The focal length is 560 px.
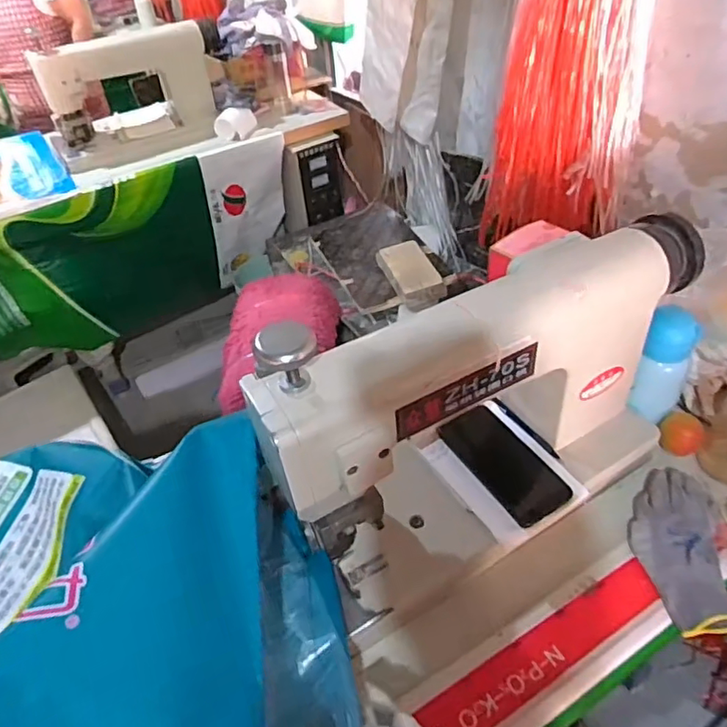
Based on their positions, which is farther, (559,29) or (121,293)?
(121,293)

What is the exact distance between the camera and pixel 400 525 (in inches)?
25.43

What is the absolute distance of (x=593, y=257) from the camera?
606mm

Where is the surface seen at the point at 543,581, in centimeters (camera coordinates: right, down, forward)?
(19.5, 23.5, 60.9)

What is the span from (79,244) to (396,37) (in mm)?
1002

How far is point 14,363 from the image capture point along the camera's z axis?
1758 millimetres

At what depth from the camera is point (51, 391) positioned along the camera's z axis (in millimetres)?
1585

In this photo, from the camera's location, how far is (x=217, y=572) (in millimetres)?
460

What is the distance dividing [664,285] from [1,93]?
7.334 feet

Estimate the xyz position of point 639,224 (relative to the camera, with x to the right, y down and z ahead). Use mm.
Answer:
(307, -155, 629)

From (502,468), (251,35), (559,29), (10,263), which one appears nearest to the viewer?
(502,468)

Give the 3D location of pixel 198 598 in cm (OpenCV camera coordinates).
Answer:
(-12.9, 18.4, 44.2)

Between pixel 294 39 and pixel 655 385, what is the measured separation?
1513mm

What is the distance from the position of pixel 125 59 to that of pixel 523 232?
126.9 centimetres

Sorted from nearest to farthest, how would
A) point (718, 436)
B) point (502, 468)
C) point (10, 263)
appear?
point (718, 436), point (502, 468), point (10, 263)

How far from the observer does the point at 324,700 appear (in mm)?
503

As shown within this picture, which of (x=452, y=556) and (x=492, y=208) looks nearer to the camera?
(x=452, y=556)

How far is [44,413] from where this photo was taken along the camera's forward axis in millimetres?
1570

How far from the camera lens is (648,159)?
1.057 meters

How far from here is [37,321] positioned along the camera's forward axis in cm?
166.6

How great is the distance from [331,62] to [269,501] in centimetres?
182.9

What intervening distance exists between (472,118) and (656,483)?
3.483ft
